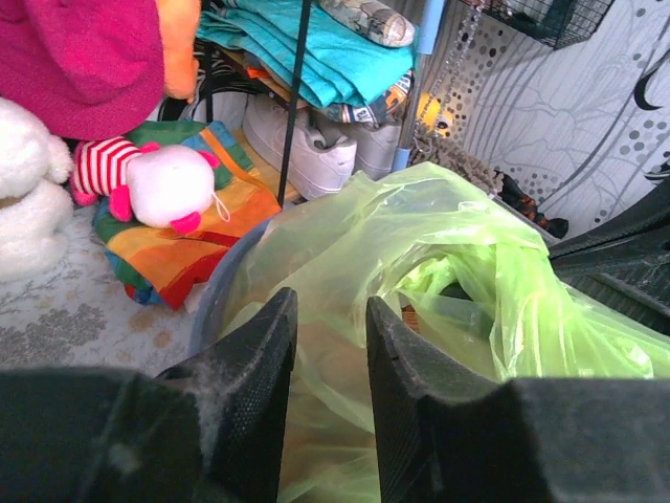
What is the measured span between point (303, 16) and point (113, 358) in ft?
1.47

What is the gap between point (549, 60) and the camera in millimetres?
722

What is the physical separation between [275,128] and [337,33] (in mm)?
198

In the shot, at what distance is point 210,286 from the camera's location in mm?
247

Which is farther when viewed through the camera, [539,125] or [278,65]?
[539,125]

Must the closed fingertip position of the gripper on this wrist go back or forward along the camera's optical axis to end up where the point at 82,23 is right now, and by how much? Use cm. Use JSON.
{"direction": "forward", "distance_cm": 23.6}

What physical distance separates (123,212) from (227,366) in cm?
54.9

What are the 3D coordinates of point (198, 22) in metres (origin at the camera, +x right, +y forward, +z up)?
(-0.175, 0.518, 0.301)

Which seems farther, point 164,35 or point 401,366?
point 164,35

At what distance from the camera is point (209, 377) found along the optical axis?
7.4 cm

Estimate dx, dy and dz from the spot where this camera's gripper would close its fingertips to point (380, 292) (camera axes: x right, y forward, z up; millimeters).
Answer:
(20, 16, 1)

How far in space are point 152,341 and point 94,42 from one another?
1.092 ft

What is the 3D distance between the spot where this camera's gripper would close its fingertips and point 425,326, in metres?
0.04

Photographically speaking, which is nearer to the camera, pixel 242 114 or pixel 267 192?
pixel 267 192

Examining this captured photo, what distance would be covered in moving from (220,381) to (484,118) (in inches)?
36.03

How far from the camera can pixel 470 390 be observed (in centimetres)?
6.9

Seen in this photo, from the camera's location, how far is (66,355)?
473 millimetres

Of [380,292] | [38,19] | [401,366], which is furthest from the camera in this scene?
[38,19]

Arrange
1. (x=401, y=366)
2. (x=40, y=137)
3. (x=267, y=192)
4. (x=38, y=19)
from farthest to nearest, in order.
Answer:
(x=267, y=192), (x=40, y=137), (x=38, y=19), (x=401, y=366)

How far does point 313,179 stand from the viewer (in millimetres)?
634

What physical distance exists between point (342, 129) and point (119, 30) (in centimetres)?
33.0

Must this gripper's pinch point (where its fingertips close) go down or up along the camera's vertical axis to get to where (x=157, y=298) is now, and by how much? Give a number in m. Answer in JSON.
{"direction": "down", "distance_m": 0.037}

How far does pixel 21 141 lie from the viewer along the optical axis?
1.391 ft

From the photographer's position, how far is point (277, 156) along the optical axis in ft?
2.22

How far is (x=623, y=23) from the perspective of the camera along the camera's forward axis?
2.052 feet

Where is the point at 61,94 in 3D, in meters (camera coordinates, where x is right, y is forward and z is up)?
(-0.299, 0.440, 0.177)

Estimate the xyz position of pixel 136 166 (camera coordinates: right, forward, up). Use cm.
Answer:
(-26.5, 54.2, 12.2)
